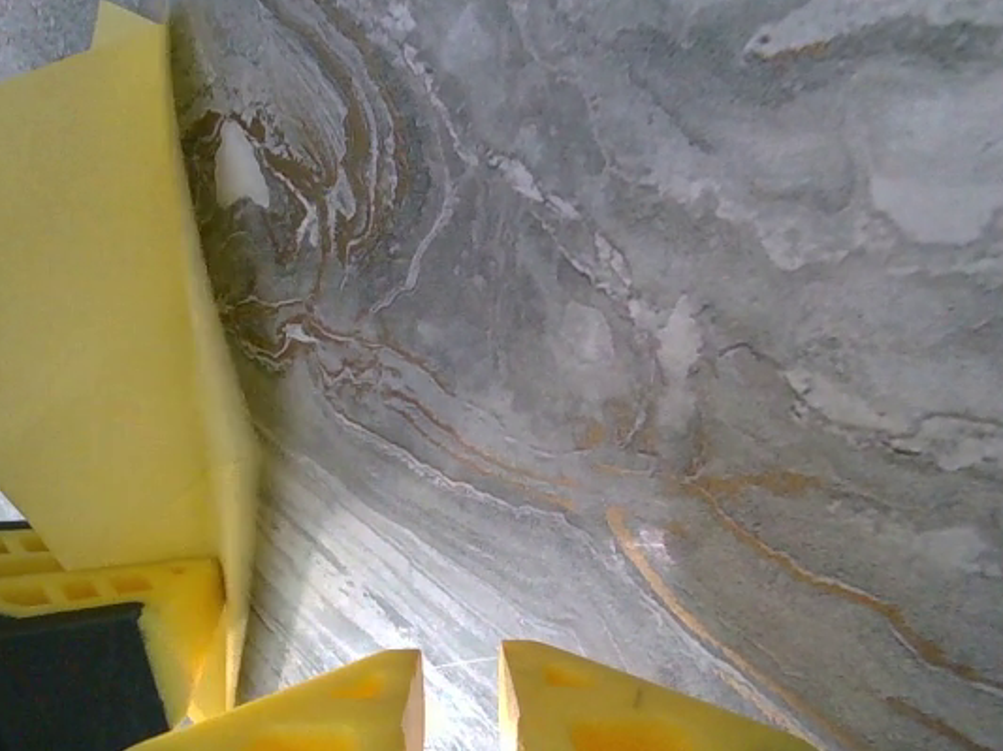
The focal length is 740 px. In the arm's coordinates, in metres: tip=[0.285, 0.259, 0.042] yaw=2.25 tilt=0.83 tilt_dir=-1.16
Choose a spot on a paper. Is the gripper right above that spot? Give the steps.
Paper: at (31, 283)
Where the gripper would land: (590, 602)
Error right in the image ≈ -0.124 m
Error up in the image ≈ 0.046 m
Image right, in the arm's axes = (cos(yaw), sin(yaw)) = (cos(2.25), sin(2.25)) = (-0.628, 0.778)
Image up, in the arm's axes = (-sin(yaw), cos(yaw)) = (-0.778, -0.628)
Move = error right * image right + error up * image up = -0.124 * (-0.628, 0.778) + 0.046 * (-0.778, -0.628) = (0.042, -0.125) m
New position = tip + move = (0.285, 0.259) + (0.042, -0.125) = (0.327, 0.134) m
Length of the move = sqrt(0.042^2 + (-0.125)^2) = 0.132 m
Lined up (within 0.02 m)? 0.132 >= 0.02, so no
